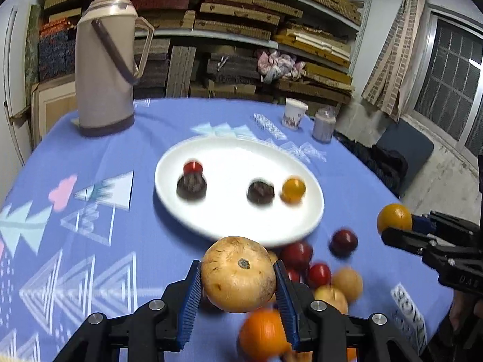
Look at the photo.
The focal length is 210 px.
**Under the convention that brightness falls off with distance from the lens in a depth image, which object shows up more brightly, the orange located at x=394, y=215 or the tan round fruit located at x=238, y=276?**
the tan round fruit

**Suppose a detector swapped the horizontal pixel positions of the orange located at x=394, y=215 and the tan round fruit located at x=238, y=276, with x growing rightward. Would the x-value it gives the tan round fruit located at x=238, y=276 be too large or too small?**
too large

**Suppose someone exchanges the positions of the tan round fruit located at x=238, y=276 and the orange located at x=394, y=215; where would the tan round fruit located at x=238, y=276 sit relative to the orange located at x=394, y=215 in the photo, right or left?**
right

